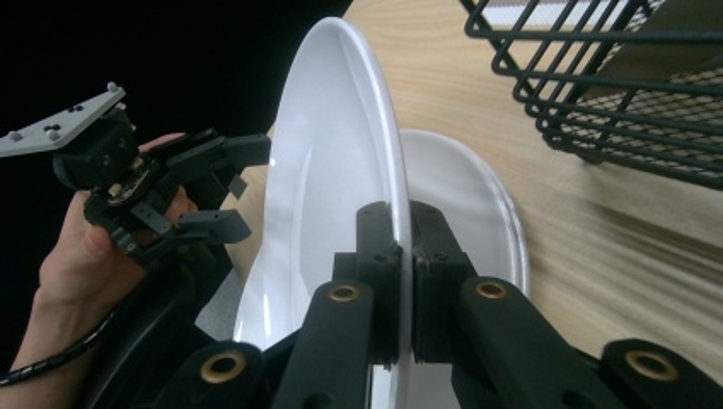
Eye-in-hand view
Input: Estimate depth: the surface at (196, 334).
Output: 38 cm
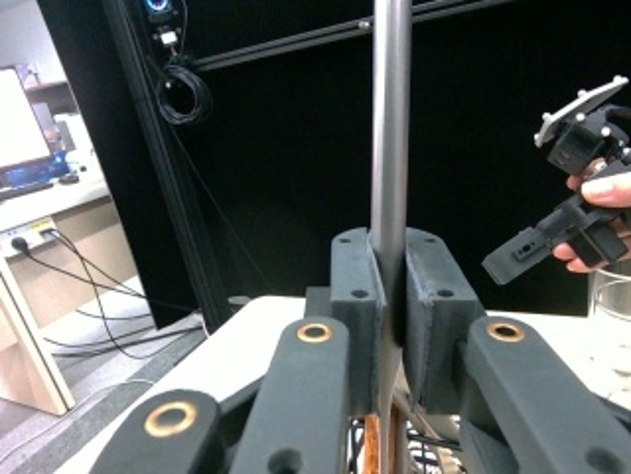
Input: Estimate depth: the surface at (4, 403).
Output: 176 cm
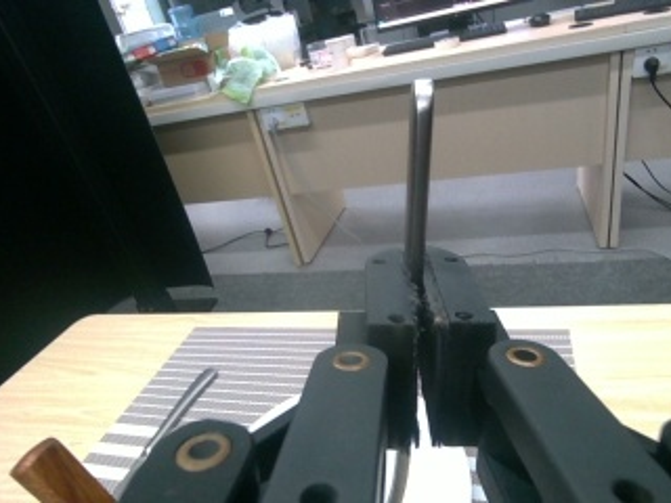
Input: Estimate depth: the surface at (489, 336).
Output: 7 cm
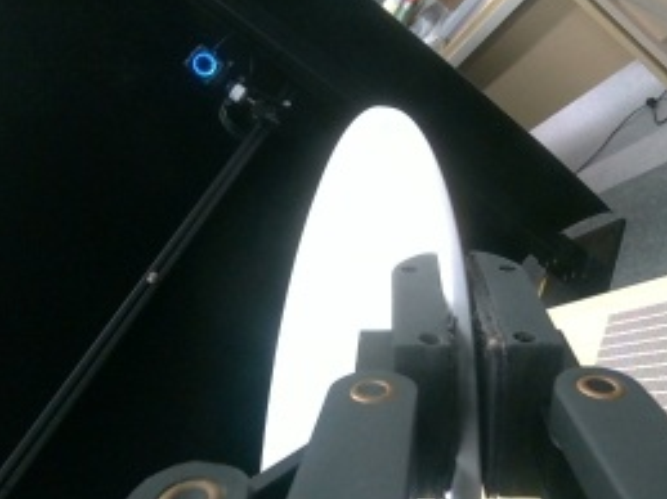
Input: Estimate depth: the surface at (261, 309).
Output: 140 cm
